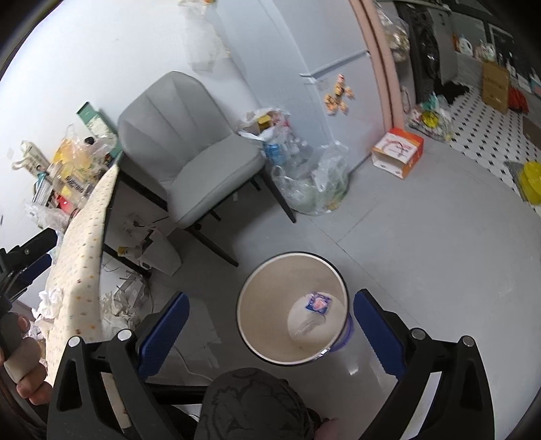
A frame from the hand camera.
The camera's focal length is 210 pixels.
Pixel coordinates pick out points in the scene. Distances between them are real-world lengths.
The straight-line distance between the spot at 347,318 and the spot at 297,322 is 26 centimetres.
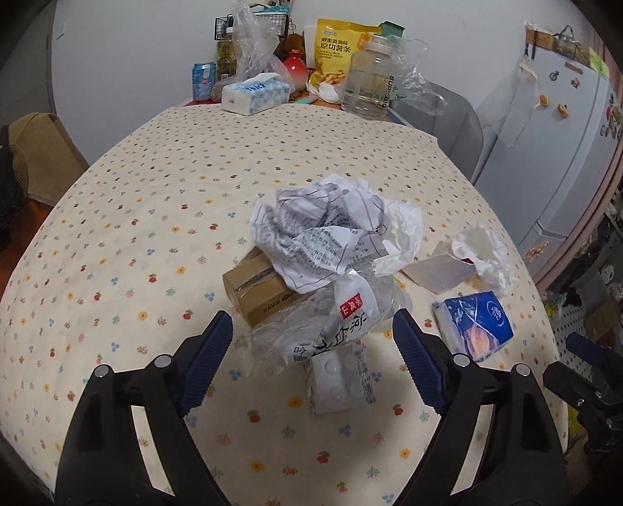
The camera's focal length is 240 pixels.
The straight-line distance between the spot at 415,396 and the spot at 255,83 is 56 centimetres.
